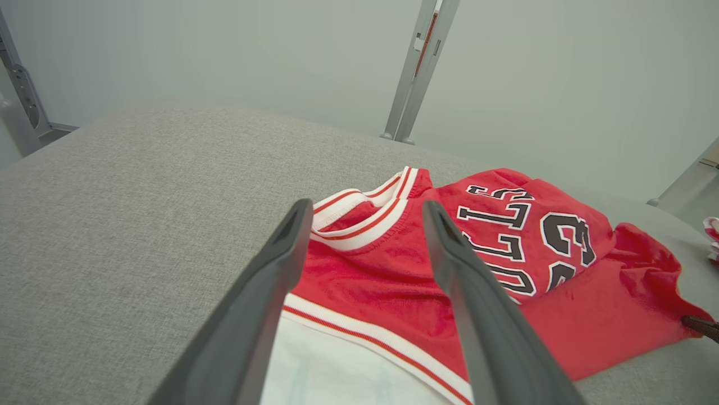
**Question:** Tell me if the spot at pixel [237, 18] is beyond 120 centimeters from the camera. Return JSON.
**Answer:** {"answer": false}

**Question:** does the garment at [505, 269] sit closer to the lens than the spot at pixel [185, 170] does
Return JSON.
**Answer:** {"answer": true}

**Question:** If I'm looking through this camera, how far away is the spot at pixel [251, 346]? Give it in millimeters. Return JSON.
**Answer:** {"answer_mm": 60}

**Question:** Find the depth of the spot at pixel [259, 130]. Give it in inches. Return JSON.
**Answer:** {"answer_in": 15.3}

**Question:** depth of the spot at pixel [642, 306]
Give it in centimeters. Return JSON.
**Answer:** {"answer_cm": 25.1}

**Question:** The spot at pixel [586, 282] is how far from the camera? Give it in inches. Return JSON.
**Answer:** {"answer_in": 10.0}

